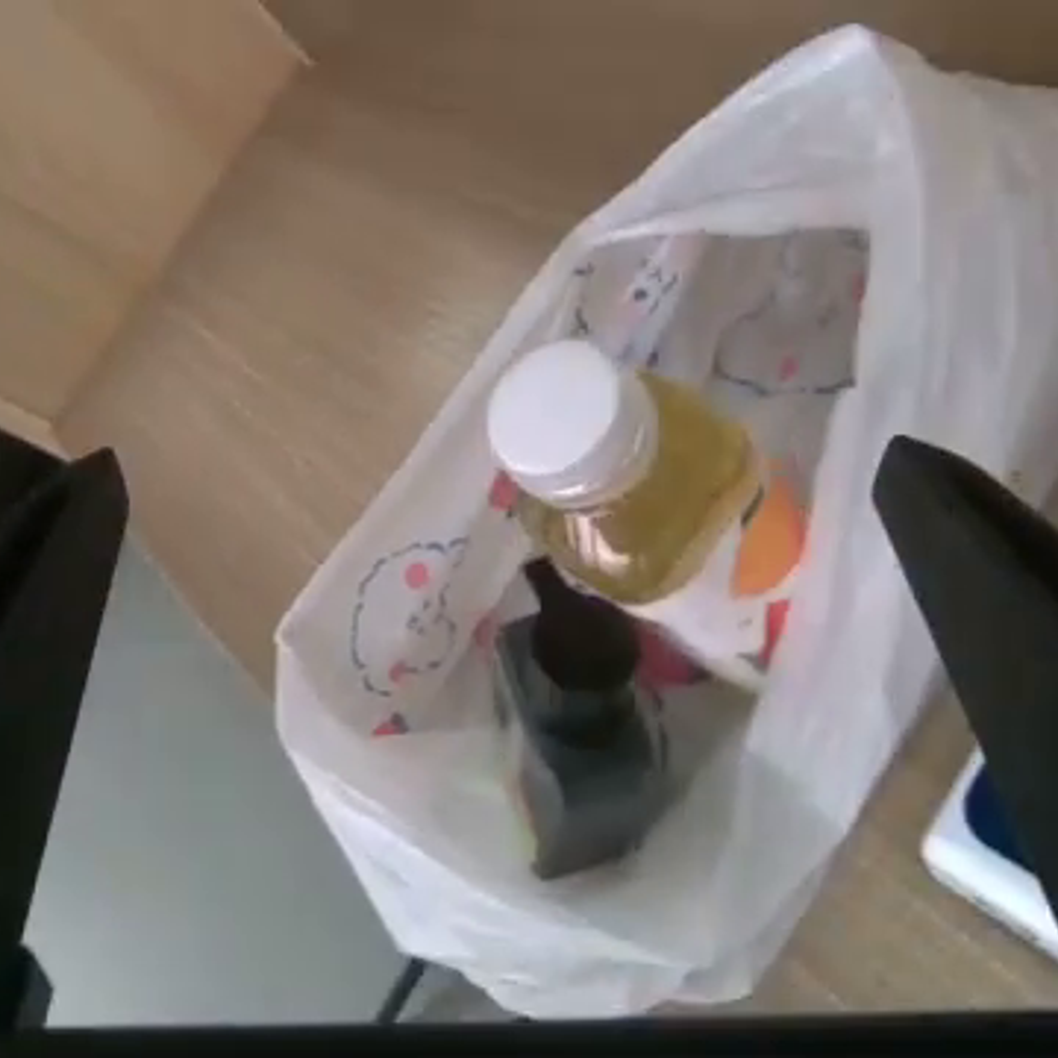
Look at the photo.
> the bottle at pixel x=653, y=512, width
6.1 centimetres
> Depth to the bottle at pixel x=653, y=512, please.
25.8 centimetres
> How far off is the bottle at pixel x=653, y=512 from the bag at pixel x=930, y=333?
10.9 centimetres
